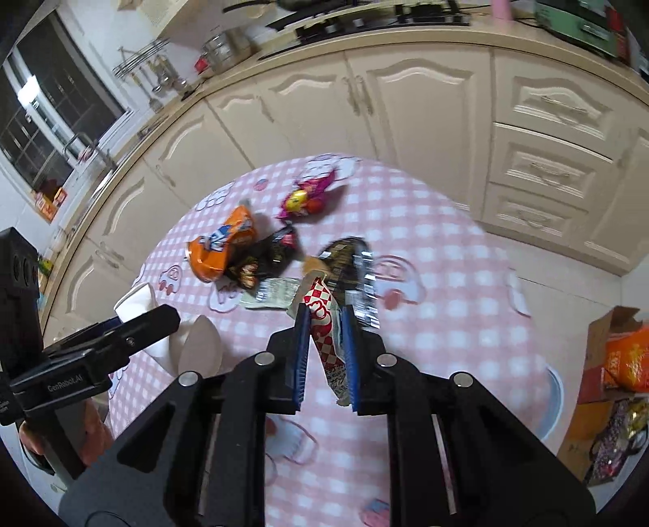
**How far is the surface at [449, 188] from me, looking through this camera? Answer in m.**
0.804

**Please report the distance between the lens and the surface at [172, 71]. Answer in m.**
1.139

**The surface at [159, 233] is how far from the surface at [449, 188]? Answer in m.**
1.254

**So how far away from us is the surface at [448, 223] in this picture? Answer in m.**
0.205

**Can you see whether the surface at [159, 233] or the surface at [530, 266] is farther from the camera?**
surface at [159, 233]

